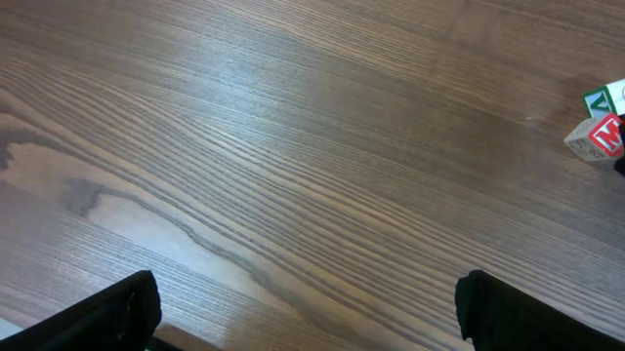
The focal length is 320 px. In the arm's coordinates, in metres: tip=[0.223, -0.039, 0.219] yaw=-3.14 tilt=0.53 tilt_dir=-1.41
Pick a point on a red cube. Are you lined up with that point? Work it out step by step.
Red cube: pixel (604, 136)
Spot straight below the gripper: (333, 224)
Error right in the image: about 0.237 m
Error up in the image: about 0.083 m
Image right, in the arm's axes = (cos(yaw), sin(yaw)) = (cos(-3.14), sin(-3.14)) = (-1.000, -0.002)
Image up, in the arm's axes = (-sin(yaw), cos(yaw)) = (0.002, -1.000)
Move = error right * image right + error up * image up = 0.237 * (-1.000, -0.002) + 0.083 * (0.002, -1.000) = (-0.237, -0.083) m
New position = tip + move = (0.223, -0.039) + (-0.237, -0.083) = (-0.014, -0.122) m
Length of the move = sqrt((-0.237)^2 + (-0.083)^2) = 0.251 m
Lined up (within 0.02 m)? 0.251 >= 0.02, so no
